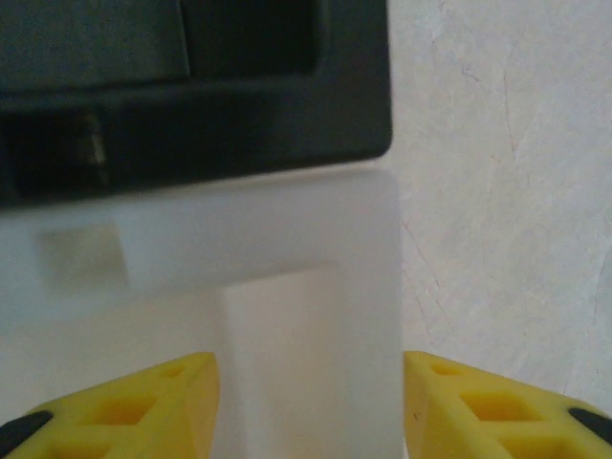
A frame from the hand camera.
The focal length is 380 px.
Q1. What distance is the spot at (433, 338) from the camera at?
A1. 166 millimetres.

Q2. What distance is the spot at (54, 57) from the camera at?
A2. 91 millimetres.

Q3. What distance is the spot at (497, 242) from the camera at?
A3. 170 millimetres.

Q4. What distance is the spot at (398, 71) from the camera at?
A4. 131 millimetres.

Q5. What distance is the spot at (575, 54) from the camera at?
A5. 165 millimetres.

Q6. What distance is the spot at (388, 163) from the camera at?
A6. 138 millimetres.

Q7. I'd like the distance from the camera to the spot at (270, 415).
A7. 136 millimetres.

